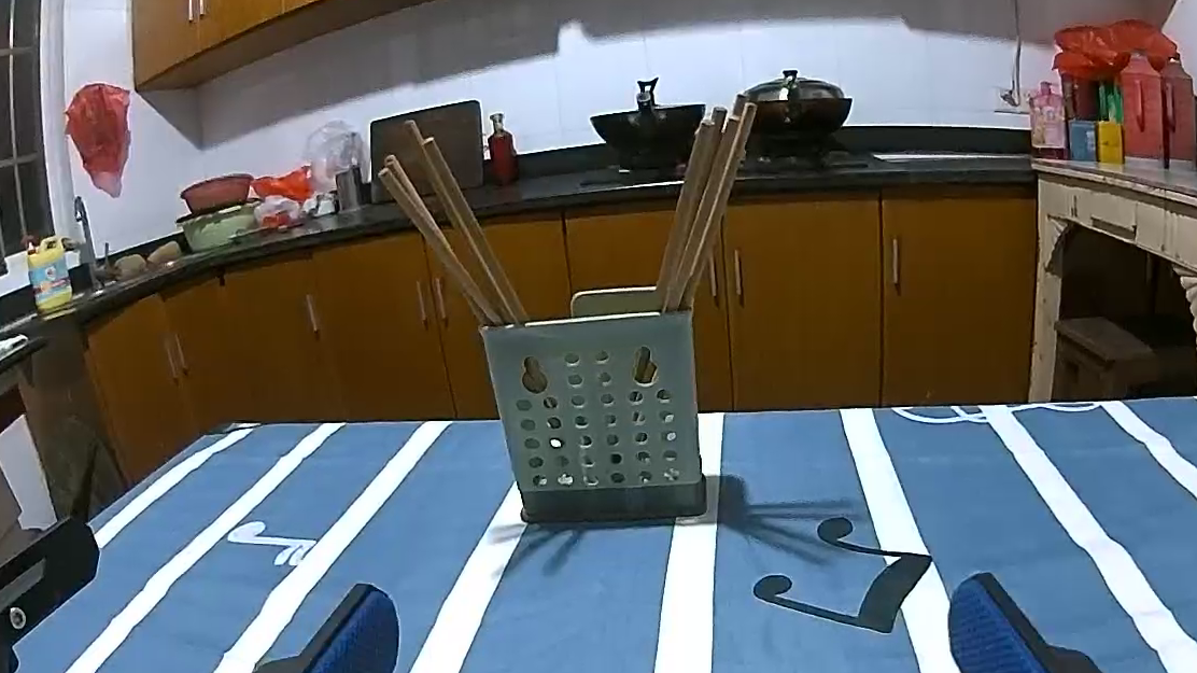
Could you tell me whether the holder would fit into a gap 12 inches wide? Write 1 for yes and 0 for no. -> 1
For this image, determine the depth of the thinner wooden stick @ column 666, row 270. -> approx. 15.1 inches
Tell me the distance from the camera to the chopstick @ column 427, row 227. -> approx. 14.5 inches
